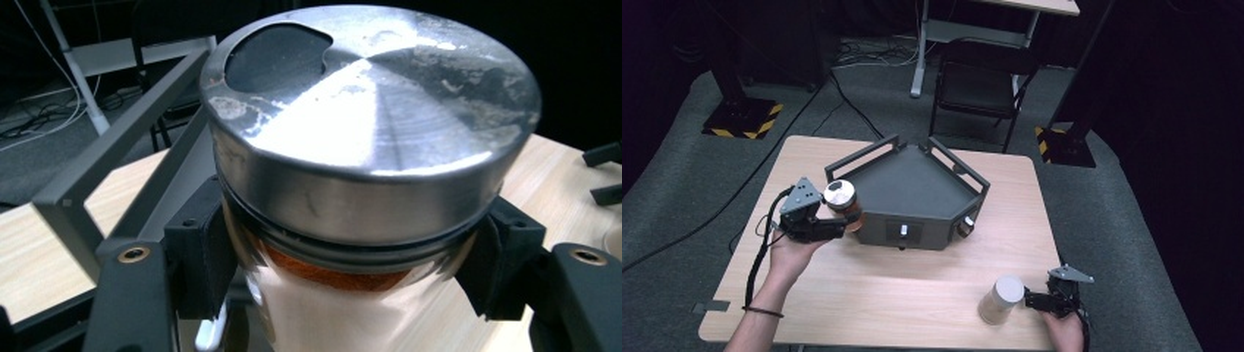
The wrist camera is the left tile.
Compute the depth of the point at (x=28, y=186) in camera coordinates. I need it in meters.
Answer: 1.551 meters
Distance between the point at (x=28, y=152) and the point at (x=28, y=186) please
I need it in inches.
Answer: 14.8 inches
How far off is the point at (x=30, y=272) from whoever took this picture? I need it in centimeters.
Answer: 30.4 centimeters
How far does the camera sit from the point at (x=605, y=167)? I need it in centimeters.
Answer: 45.0 centimeters
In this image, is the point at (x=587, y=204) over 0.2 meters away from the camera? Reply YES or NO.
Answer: YES
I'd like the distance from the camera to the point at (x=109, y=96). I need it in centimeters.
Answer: 229.2 centimeters
